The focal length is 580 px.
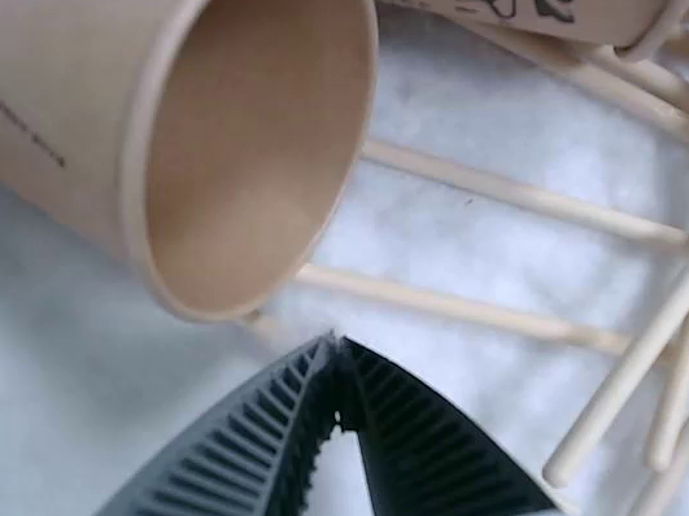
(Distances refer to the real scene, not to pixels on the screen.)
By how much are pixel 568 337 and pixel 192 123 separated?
0.339 ft

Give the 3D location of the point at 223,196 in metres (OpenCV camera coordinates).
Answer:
(-0.029, -0.015, 0.142)

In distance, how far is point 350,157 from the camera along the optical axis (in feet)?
0.456

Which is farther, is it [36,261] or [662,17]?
[36,261]

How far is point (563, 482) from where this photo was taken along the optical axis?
0.125 m

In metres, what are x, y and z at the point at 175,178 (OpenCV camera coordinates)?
(-0.040, -0.019, 0.143)

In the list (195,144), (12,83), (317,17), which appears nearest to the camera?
(12,83)

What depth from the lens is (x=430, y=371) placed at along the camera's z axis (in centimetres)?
13.6

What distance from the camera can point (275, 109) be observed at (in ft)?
0.463

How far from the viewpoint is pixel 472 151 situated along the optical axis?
0.469 feet

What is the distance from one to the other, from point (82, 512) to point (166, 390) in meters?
0.033

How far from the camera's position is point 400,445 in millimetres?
92

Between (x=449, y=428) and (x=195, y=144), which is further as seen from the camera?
(x=195, y=144)

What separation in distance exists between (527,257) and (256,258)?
0.064 meters

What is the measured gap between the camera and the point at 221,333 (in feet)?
0.470

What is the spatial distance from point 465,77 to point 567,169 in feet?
0.113

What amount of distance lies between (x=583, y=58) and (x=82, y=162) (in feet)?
0.386

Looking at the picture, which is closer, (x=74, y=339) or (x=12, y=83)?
(x=12, y=83)

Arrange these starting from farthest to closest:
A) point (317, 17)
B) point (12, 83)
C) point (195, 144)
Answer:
point (195, 144) → point (317, 17) → point (12, 83)

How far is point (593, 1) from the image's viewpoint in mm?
100

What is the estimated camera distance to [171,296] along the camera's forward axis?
0.097 meters

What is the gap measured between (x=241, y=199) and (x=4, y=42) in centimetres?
6.3

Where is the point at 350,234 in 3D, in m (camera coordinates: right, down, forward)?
(0.002, -0.006, 0.143)
